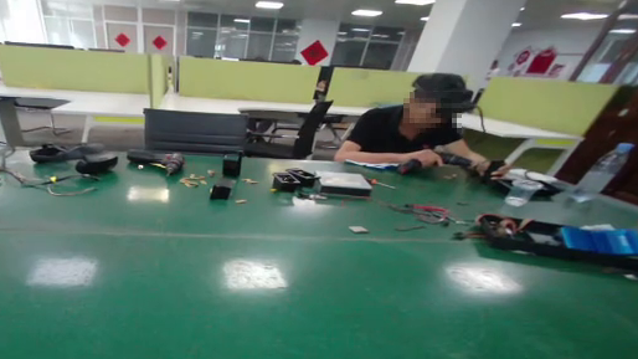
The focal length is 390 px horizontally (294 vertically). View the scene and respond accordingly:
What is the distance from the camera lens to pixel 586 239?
1023mm

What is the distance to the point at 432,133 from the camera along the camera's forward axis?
1.881 m

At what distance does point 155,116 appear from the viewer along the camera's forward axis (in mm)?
1566

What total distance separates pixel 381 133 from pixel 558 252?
106.0 cm

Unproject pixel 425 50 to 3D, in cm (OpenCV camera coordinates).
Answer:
(137.8, -232.7, 711.3)

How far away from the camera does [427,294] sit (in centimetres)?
69.7

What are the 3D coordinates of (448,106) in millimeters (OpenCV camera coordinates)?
(415, -300, 1649)

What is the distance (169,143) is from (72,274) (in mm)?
1111

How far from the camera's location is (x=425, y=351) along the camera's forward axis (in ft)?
1.722

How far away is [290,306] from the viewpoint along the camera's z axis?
1.861ft

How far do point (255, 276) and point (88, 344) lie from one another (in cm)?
31.9

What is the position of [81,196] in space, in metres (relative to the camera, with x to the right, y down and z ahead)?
(-0.618, 0.043, 0.925)

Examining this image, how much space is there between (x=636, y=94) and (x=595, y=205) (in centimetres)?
407.8

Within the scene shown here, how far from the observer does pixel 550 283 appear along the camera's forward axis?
2.709 feet

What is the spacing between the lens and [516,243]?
1005 millimetres

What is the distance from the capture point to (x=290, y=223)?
0.934 meters
